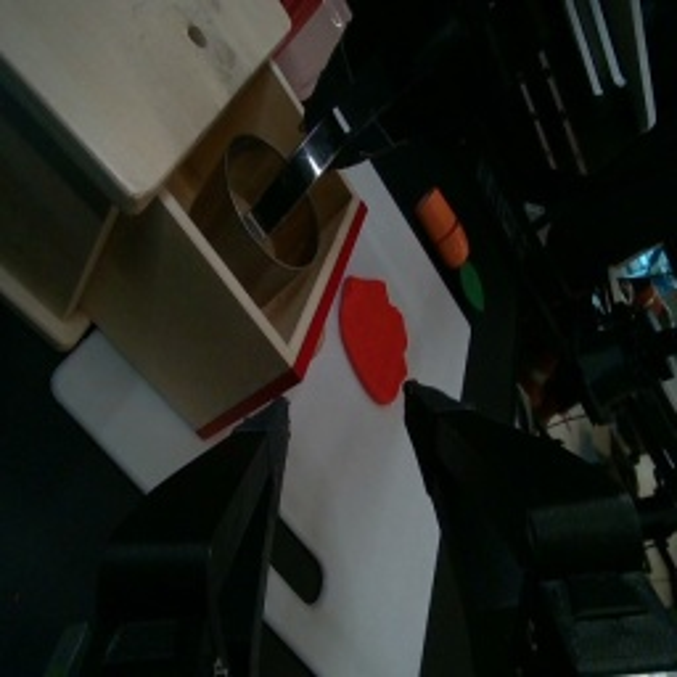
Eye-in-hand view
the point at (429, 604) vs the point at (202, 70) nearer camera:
The point at (202, 70).
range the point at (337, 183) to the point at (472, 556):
0.201 m.
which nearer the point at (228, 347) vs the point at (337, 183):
The point at (228, 347).
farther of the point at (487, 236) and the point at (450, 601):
The point at (487, 236).
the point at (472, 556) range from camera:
0.108 m.
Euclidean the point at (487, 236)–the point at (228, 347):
0.568 m.
